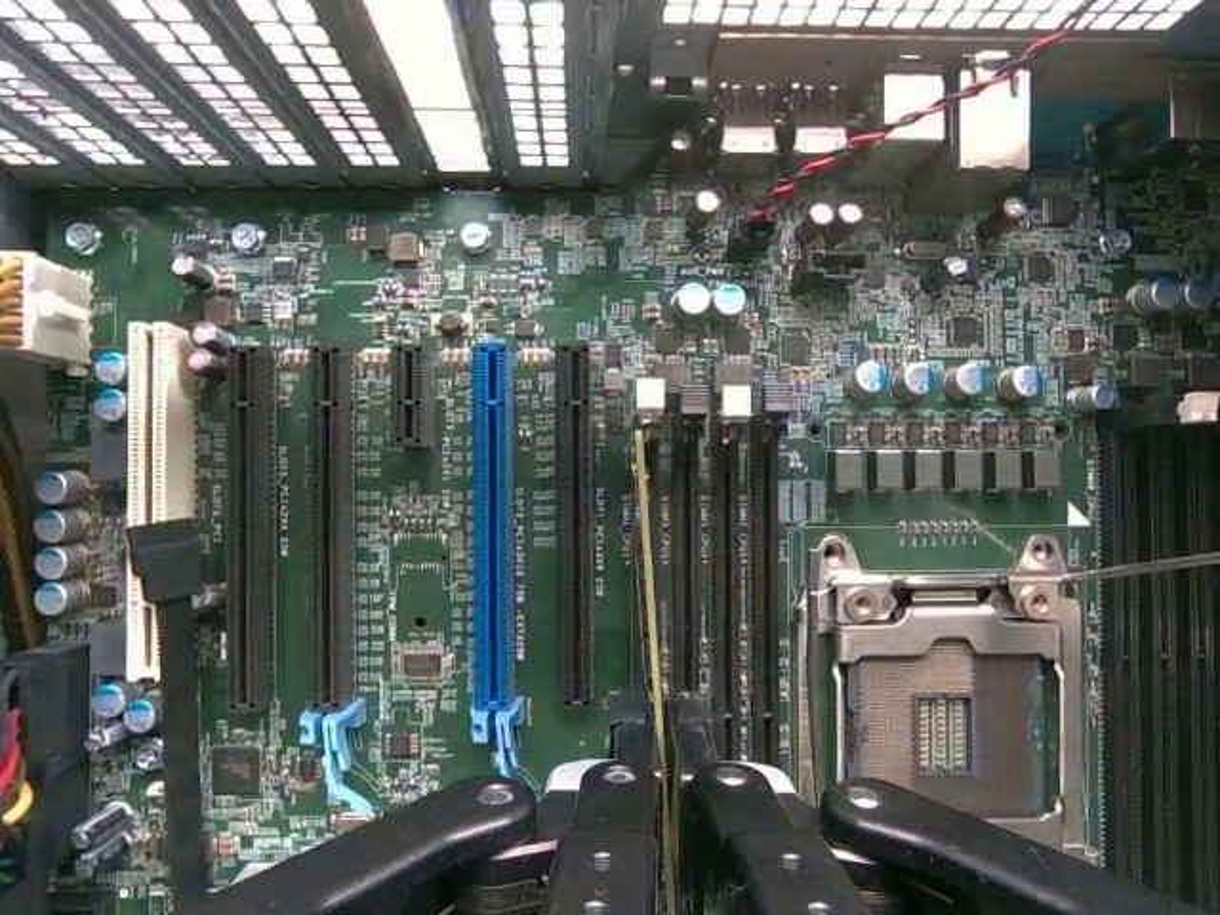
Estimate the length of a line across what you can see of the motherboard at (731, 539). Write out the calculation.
Actual span ≈ 26.6 cm
Edge pixels: (64, 554), (1097, 531)
Span in pixels = √((1097 - 64)² + (554 - 531)²) = 1033 px
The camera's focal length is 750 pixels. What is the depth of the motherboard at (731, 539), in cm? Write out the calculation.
Distance from the camera = focal length · actual span / span in pixels = 750 · 26.6 / 1033 = 19.3 cm
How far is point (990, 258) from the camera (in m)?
0.199
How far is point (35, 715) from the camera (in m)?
0.170
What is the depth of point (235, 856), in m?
0.190
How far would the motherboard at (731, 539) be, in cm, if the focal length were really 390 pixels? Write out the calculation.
Distance from the camera = focal length · actual span / span in pixels = 390 · 26.6 / 1033 = 10.0 cm
